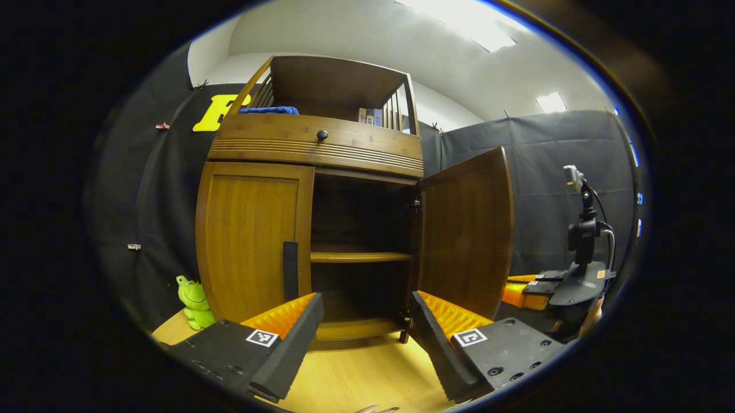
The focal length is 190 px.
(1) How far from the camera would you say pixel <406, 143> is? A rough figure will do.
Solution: Estimated at 51 centimeters.
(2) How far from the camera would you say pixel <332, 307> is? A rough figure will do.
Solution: Estimated at 65 centimeters.
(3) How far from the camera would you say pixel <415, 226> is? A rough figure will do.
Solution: Estimated at 50 centimeters.
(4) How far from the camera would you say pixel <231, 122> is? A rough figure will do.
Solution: Estimated at 35 centimeters.
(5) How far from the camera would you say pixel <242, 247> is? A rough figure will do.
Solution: Estimated at 36 centimeters.
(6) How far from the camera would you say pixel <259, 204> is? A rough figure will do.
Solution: Estimated at 38 centimeters.
